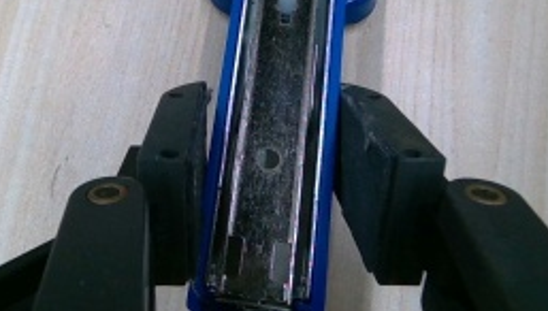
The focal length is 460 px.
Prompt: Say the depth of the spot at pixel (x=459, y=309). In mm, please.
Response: The depth is 68 mm.

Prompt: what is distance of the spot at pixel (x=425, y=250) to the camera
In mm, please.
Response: I'd estimate 78 mm.

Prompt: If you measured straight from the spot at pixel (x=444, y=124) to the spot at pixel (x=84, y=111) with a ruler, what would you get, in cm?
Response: They're about 10.2 cm apart.

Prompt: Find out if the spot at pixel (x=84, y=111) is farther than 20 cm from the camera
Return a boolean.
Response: false

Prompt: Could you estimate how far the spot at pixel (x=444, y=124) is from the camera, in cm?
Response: It's about 13.1 cm away.

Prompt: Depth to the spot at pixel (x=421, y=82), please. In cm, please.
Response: About 13.3 cm.

